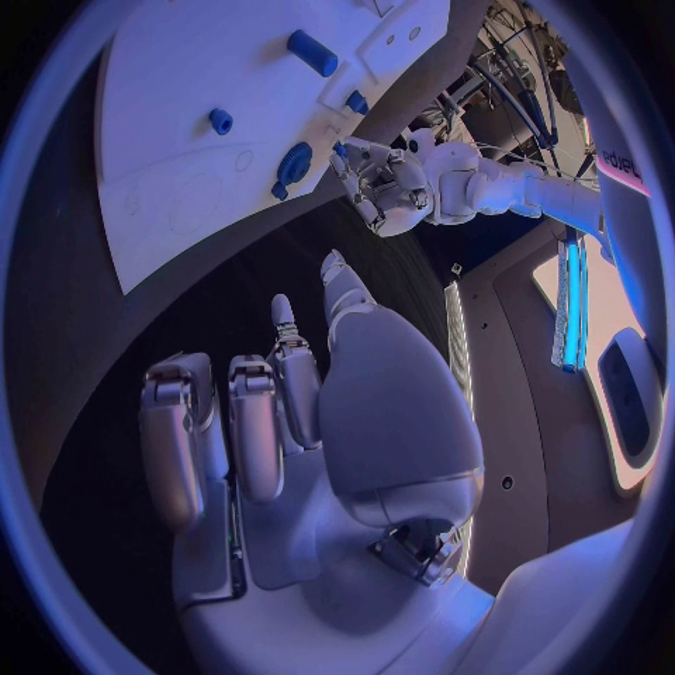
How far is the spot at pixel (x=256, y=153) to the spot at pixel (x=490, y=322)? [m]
around 2.539 m
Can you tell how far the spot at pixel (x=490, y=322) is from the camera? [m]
around 1.787 m
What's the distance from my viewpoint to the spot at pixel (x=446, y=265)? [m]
around 2.458 m
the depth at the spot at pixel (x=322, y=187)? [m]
around 0.440 m
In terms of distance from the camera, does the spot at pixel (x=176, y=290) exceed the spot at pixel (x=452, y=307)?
no
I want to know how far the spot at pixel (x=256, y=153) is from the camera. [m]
around 0.165 m
